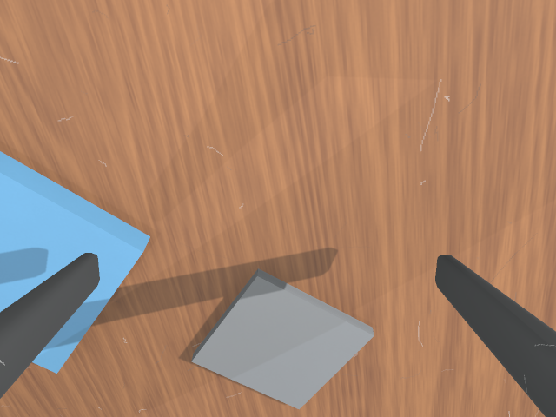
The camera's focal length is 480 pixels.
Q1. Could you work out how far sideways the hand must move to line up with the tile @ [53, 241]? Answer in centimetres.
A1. 7.1 cm left.

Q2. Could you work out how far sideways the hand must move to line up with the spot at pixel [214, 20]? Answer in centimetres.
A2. 1.4 cm left.

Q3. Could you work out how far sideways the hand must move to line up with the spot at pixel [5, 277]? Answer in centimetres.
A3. 9.1 cm left.

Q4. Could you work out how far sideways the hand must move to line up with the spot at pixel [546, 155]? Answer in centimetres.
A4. 8.5 cm right.

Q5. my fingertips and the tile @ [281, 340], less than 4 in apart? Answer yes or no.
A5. Yes.

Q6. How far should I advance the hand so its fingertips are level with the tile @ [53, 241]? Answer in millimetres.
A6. 18 mm.

